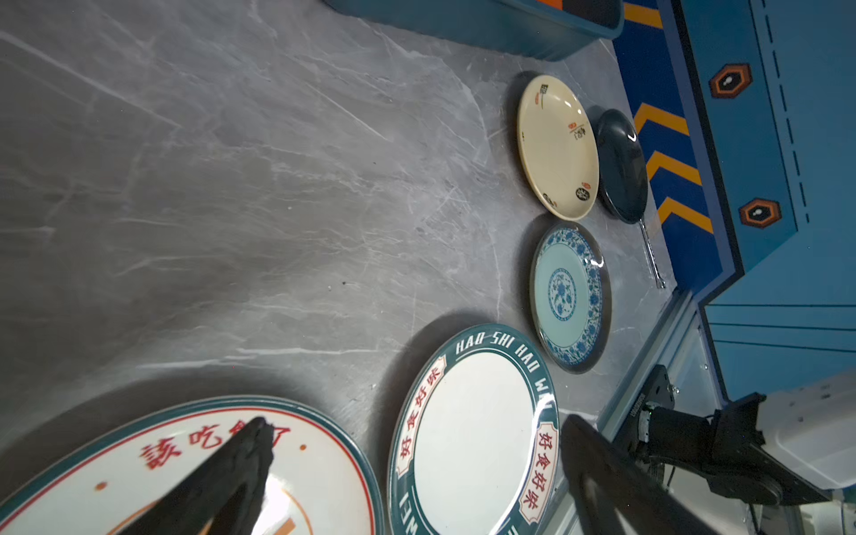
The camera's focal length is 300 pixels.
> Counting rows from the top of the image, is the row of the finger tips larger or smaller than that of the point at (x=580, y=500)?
Smaller
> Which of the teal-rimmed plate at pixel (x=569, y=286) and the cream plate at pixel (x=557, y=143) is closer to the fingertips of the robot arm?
The teal-rimmed plate
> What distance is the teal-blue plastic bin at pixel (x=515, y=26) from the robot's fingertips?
294 millimeters
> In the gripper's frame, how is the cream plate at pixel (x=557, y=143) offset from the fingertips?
Right 176 millimeters / up 45 millimeters / forward 324 millimeters
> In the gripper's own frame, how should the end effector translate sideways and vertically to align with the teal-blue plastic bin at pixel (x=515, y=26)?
Right 86 millimeters / up 140 millimeters
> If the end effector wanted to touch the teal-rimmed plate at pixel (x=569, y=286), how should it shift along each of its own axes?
Right 178 millimeters / down 90 millimeters / forward 233 millimeters
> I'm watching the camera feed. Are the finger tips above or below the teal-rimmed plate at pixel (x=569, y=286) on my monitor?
Below
